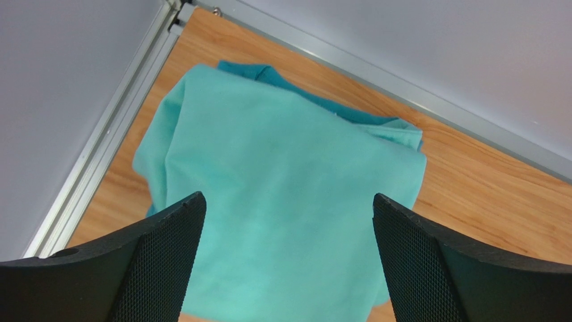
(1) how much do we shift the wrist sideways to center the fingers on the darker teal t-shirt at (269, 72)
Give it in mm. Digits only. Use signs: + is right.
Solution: -23
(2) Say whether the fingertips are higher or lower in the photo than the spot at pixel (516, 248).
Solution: Higher.
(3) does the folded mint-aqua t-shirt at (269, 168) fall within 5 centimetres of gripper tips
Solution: Nope.
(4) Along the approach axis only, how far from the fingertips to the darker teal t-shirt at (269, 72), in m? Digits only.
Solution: 0.192
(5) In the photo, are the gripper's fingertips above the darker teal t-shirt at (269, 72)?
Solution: Nope.
